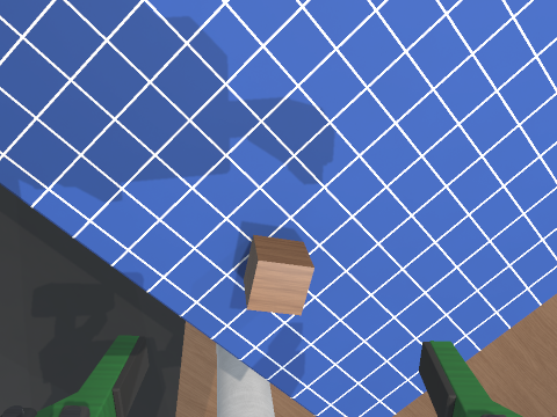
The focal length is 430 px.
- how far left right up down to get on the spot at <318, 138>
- 1.7cm right / 5.4cm up.
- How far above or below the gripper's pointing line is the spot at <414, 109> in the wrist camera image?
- 6.8cm up.
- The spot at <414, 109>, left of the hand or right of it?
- Right.
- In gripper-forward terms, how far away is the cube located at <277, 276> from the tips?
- ~6.8cm.
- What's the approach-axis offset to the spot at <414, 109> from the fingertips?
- ~10.5cm.
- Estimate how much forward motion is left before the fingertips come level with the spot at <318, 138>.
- ~9.8cm.
